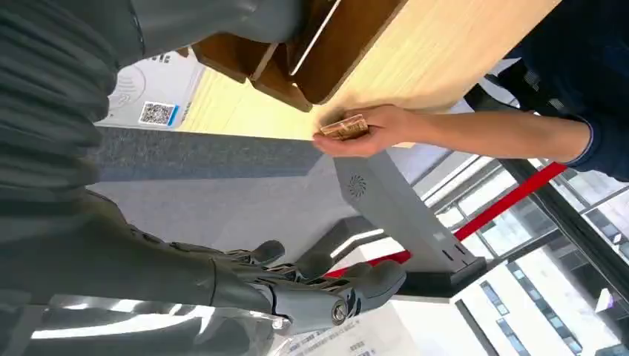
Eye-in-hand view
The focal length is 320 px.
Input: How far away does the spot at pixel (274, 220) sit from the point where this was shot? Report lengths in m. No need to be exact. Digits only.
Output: 2.6
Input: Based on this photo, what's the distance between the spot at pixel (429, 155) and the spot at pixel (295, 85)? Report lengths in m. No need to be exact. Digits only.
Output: 3.0
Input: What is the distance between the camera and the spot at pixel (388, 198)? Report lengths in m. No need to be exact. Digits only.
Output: 1.3
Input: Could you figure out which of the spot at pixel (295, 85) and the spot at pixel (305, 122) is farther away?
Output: spot at pixel (305, 122)
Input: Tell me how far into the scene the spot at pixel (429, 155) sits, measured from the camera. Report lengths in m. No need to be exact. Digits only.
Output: 2.9
